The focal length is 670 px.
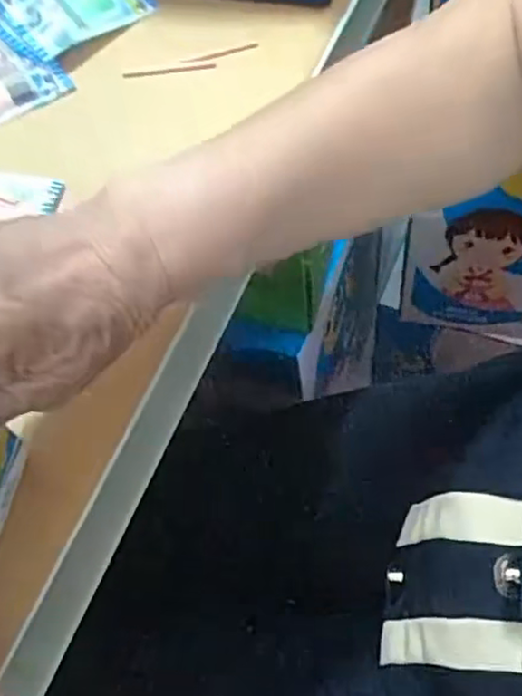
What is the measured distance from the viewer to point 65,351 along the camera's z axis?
252mm

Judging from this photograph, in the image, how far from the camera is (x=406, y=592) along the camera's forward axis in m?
0.357

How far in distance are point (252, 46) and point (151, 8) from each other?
92mm

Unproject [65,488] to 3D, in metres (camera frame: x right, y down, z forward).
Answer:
(-0.147, 0.107, 0.518)

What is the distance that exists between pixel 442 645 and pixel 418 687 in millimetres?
35

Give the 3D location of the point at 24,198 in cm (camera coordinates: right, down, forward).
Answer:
(-13.6, -8.7, 39.6)

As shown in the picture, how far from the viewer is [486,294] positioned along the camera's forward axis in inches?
28.52

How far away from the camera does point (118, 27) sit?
0.472 m

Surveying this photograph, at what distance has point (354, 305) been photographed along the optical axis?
32.95 inches

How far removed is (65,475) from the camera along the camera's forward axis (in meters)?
0.518

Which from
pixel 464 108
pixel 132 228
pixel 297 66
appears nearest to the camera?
pixel 132 228

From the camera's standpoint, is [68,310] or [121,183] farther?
[121,183]

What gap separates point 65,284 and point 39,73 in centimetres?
26.3

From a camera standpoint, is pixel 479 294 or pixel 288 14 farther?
pixel 479 294

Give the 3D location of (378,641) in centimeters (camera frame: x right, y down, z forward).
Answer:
(6.6, 16.5, 37.3)

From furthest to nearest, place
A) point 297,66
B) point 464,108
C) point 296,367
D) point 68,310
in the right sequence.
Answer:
point 296,367 > point 297,66 > point 464,108 > point 68,310

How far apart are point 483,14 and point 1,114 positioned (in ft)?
0.994

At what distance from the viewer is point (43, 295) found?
24.7 centimetres

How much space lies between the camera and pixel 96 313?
0.854 feet

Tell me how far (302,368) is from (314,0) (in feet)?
1.028

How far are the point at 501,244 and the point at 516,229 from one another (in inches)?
1.03

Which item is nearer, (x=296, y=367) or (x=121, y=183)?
(x=121, y=183)

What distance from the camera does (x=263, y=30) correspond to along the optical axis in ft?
1.516
